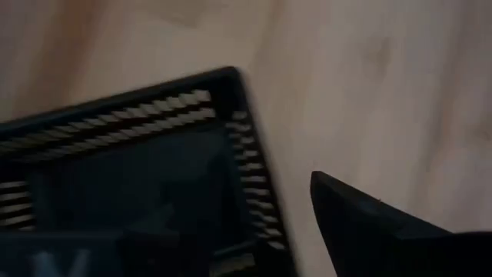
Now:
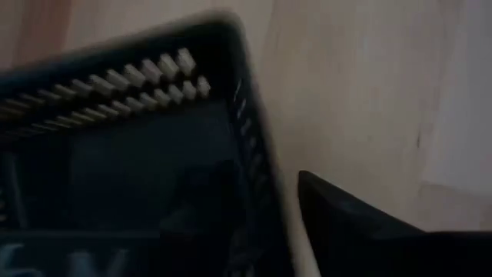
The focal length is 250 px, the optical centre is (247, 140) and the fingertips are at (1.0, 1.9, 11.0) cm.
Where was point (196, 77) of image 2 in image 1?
[201, 107]
